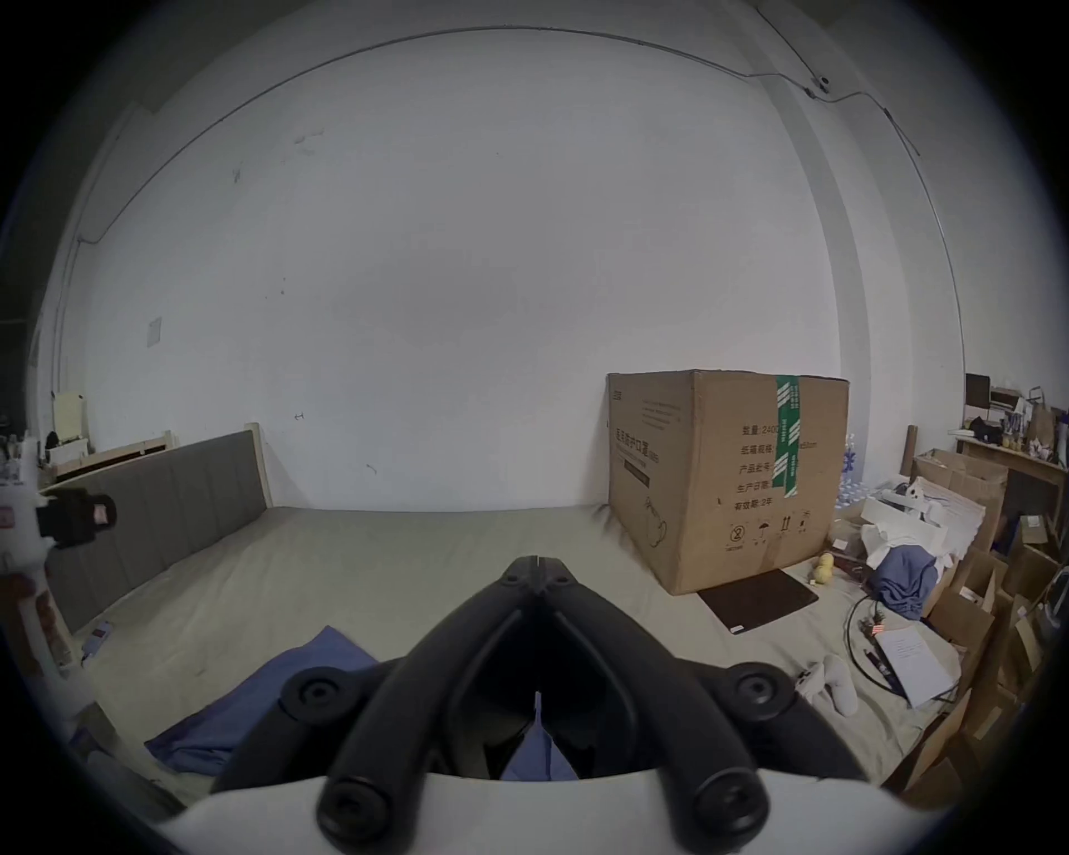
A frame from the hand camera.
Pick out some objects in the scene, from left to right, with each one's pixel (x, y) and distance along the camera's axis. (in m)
large cardboard box: [717, 477]; 0.565 m
dark brown flat board: [747, 604]; 0.516 m

